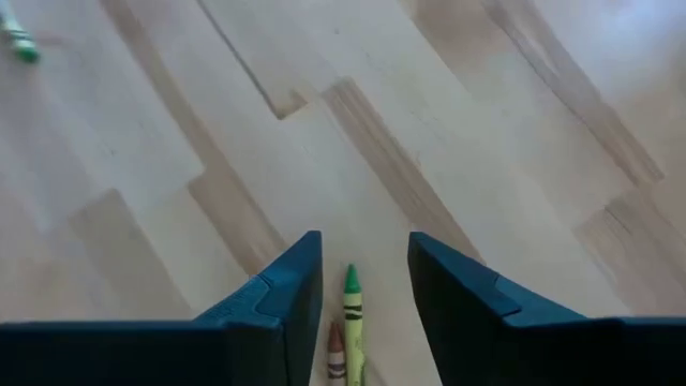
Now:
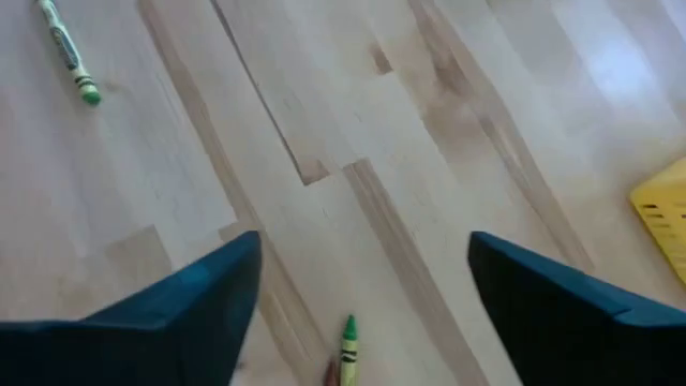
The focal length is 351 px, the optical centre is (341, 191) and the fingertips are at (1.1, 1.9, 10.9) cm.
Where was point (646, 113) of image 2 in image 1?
out of view
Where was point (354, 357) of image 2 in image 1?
[360, 313]
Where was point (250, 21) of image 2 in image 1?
out of view
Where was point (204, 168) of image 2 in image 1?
[161, 116]
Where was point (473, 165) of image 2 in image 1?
[484, 66]
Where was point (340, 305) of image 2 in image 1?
[338, 254]
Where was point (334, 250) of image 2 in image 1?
[323, 190]
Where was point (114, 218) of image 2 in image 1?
[72, 185]
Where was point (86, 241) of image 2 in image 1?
[46, 214]
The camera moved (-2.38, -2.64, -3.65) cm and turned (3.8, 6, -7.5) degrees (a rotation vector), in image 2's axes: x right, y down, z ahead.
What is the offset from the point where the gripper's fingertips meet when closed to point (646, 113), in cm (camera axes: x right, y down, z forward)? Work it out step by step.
Same point in image 1: out of view, so can't triangulate
Depth ≈ 24.7 cm
Right of the camera ≈ 21.8 cm
Down from the camera ≈ -5.6 cm
Offset = (right, down, depth) - fingertips = (21.8, -5.6, 24.7) - (1.1, 1.9, 10.9) = (20.7, -7.5, 13.8) cm
Would the fingertips close on that exact spot? no
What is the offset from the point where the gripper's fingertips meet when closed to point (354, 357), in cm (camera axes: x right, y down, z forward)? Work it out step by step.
Same point in image 1: (360, 313)
Lens distortion: small
Corrected for the turn = (360, 313) rotated by (-3.8, -6, 7.5) degrees = (305, 339)
Shift in x = 305 - 354 = -49 px
Pixels from centre = 305 - 341 = -36 px
Depth = (focal length × move right - pixels from centre × move ahead) / shift = (351 × (-2.38) - (-36) × (-3.65)) / (-49) = (-835.38 - 131.4) / (-49) = -966.78 / (-49) = 19.7 cm
Right of the camera = (x - centre x) × depth / focal length = (354 - 341) × 19.7 / 351 = 0.7 cm
Down from the camera = (y - centre y) × depth / focal length = (357 - 191) × 19.7 / 351 = 9.3 cm
Offset = (right, down, depth) - fingertips = (0.7, 9.3, 19.7) - (1.1, 1.9, 10.9) = (-0.4, 7.4, 8.8) cm
Would the fingertips close on that exact spot? no
